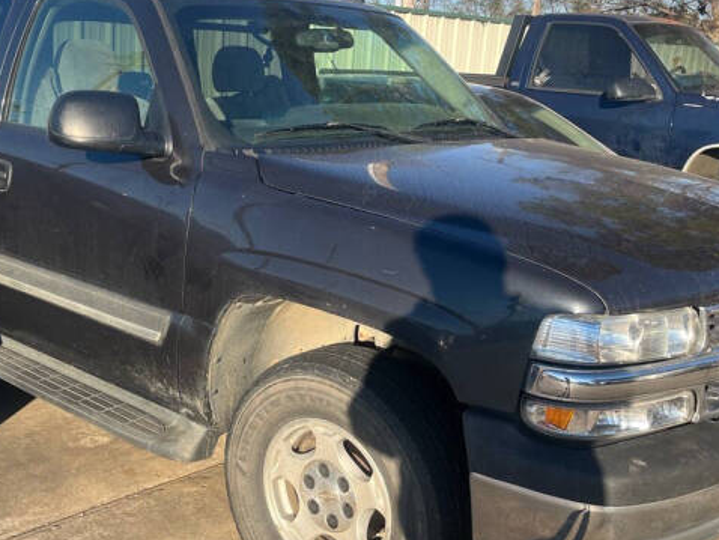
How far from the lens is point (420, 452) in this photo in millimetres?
2574

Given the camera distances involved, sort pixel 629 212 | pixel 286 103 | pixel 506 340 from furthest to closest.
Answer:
pixel 286 103, pixel 629 212, pixel 506 340

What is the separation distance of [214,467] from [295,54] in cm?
173

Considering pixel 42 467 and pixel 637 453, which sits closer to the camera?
pixel 637 453

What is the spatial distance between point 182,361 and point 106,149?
2.46 ft

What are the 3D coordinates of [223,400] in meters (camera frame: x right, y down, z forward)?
(-0.46, 0.44, 3.22)

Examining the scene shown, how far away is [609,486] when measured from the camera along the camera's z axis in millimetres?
2365

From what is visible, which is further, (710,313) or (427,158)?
(427,158)

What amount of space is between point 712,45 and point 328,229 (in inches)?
253

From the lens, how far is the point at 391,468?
2615 mm

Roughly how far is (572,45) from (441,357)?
237 inches

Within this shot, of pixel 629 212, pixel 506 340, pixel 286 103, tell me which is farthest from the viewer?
pixel 286 103

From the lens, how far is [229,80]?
3381 millimetres

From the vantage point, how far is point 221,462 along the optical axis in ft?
13.3

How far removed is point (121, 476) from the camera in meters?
3.82

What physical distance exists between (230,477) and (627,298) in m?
1.38

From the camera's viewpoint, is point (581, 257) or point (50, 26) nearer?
point (581, 257)

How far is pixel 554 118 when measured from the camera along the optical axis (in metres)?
6.24

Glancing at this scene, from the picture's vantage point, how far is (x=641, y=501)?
2.40m

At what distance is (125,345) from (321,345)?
73cm

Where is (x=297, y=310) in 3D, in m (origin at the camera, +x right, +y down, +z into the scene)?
(-0.20, 0.13, 3.07)

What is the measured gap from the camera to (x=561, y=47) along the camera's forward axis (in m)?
8.01

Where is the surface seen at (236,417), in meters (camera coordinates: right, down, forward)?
(-0.39, 0.47, 3.01)
